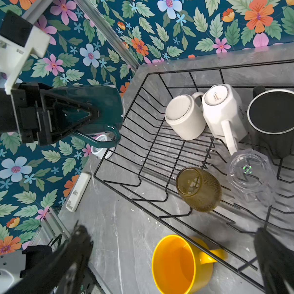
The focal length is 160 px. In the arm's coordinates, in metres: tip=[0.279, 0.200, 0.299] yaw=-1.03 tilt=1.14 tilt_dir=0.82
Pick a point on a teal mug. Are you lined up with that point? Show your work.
Teal mug: pixel (102, 102)
Spot straight below the gripper: (251, 253)
Error right in the image ≈ -0.136 m
Error up in the image ≈ 0.191 m
Image right, in the arm's axes = (cos(yaw), sin(yaw)) = (cos(-1.03), sin(-1.03)) = (0.515, -0.857)
Image up, in the arm's axes = (-sin(yaw), cos(yaw)) = (0.857, 0.515)
Move = error right × image right + error up × image up = -0.136 × (0.515, -0.857) + 0.191 × (0.857, 0.515) = (0.094, 0.215) m
Target = tip + move = (0.279, 0.200) + (0.094, 0.215) = (0.373, 0.415) m
Length of the move = √(0.094² + 0.215²) = 0.235 m
Lined up (within 0.02 m)? 0.235 ≥ 0.02, so no
